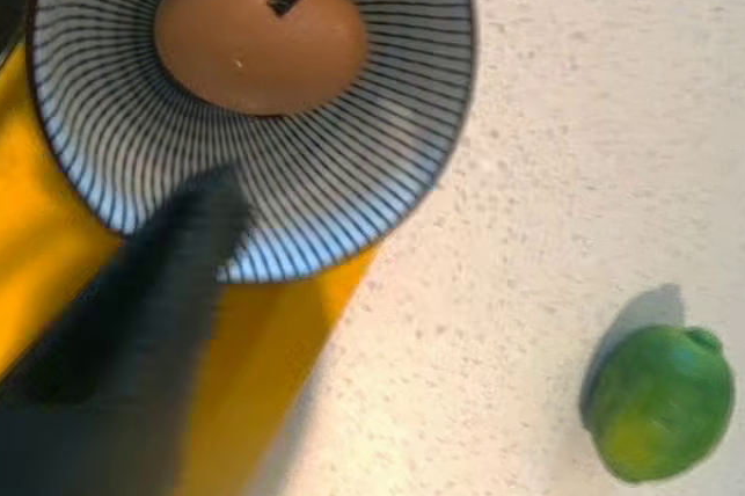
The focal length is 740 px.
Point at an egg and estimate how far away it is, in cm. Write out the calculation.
Position in the image: (261, 27)
Endpoints: (155, 37), (366, 37)
Size in pixels = 366 - 155 = 211 px
Real size ≈ 5.6 cm
Distance from the camera = focal length × real size / size in pixels = 740 × 5.6 / 211 = 19.6 cm
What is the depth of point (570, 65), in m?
0.310
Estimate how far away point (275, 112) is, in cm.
21.1
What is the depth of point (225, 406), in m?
0.247
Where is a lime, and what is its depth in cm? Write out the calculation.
Position in the image: (657, 409)
Endpoints: (591, 433), (729, 368)
Size in pixels = √((729 - 591)² + (433 - 368)²) = 153 px
Real size ≈ 7.4 cm
Distance from the camera = focal length × real size / size in pixels = 740 × 7.4 / 153 = 35.8 cm
